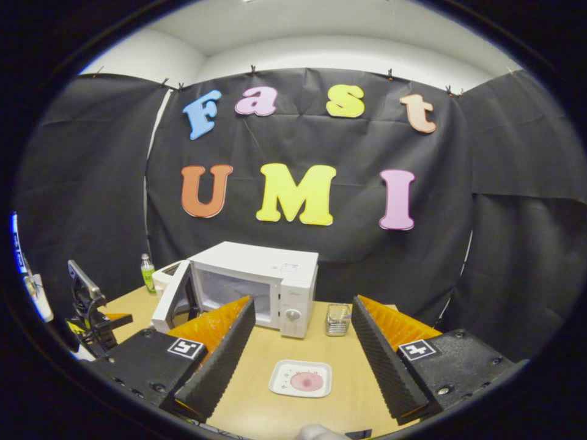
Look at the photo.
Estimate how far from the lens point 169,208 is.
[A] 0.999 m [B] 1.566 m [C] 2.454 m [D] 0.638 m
[A] 0.999 m
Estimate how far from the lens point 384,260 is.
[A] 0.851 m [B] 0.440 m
[A] 0.851 m
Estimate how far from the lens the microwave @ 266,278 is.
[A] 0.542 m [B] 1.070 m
[A] 0.542 m
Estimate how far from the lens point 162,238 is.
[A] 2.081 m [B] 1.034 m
[B] 1.034 m
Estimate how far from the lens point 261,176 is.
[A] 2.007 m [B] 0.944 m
[B] 0.944 m
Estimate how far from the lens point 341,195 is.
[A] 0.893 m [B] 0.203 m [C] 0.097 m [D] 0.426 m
[A] 0.893 m
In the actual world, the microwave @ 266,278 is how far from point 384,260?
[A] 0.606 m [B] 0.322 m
[A] 0.606 m
